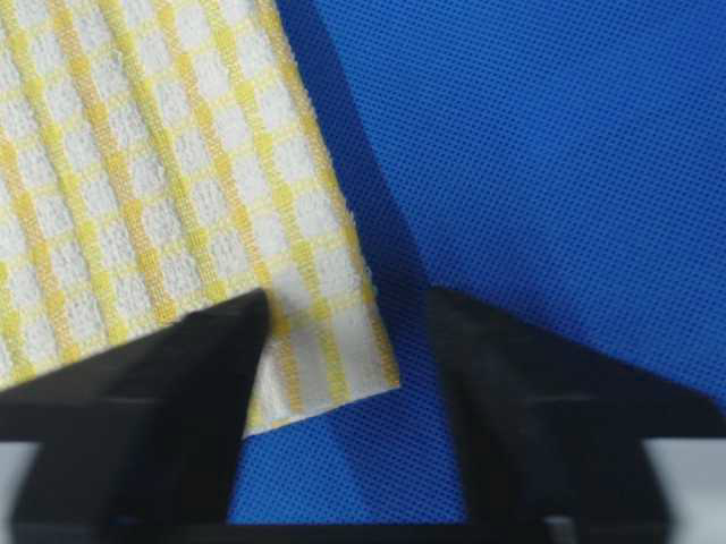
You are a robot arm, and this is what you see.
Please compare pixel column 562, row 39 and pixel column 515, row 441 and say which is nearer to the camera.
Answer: pixel column 515, row 441
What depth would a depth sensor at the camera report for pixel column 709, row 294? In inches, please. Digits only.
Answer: 6.4
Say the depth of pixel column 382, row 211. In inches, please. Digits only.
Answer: 7.0
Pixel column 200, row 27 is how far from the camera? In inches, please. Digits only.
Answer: 6.7
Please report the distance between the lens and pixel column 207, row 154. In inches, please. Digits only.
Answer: 6.6
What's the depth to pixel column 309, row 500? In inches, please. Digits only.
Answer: 6.9
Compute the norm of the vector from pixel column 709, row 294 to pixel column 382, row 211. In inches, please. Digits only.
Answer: 3.0
